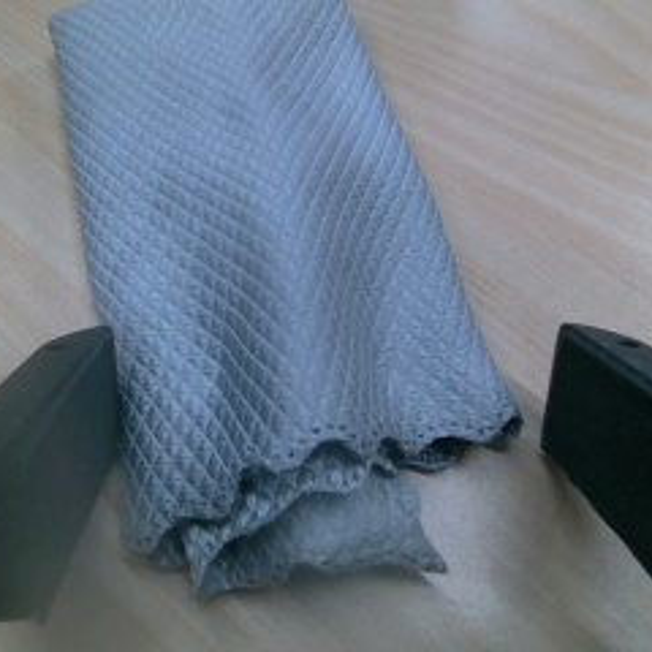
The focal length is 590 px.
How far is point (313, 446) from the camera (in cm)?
8.1
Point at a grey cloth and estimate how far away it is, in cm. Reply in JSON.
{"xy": [275, 273], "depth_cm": 9.6}
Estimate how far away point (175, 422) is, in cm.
9.3
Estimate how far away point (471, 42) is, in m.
0.16
